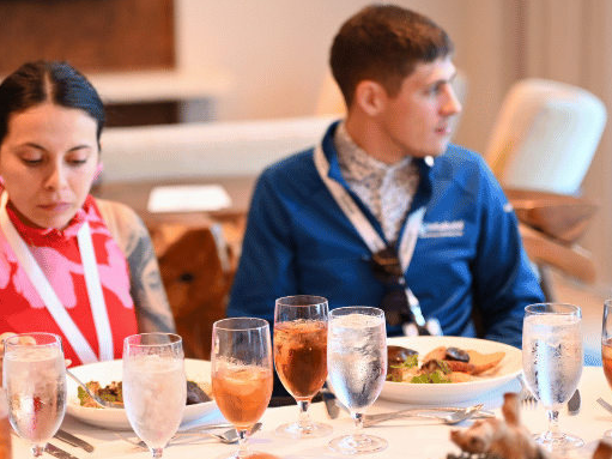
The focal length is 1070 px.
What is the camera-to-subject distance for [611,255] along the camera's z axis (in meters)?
5.71

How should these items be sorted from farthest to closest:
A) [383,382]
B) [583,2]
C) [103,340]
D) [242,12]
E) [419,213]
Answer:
1. [242,12]
2. [583,2]
3. [419,213]
4. [103,340]
5. [383,382]

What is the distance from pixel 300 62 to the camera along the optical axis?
734cm

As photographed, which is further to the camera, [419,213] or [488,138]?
[488,138]

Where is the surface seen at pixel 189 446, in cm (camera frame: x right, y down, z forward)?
(-16, 29, 144)

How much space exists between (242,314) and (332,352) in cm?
97

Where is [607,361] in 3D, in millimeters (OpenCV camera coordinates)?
(405, 177, 1468)

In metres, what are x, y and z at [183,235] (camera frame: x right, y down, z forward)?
(-0.29, 0.01, 2.53)

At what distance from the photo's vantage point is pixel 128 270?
214 cm

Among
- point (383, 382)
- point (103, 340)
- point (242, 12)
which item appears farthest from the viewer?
point (242, 12)

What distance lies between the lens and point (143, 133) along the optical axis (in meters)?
2.76

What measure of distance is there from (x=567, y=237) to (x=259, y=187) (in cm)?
97

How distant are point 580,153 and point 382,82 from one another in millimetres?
1331

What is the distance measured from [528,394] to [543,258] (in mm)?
1359

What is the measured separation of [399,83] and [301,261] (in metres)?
0.46

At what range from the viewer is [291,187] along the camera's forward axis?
245cm

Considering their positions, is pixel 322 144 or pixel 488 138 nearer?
pixel 322 144

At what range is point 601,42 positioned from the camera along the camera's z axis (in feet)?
18.3

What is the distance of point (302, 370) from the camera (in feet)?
4.82

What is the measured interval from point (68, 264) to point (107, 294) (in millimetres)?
94

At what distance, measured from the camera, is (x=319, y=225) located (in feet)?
7.93

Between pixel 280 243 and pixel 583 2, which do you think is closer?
pixel 280 243

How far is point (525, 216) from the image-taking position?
9.69 ft
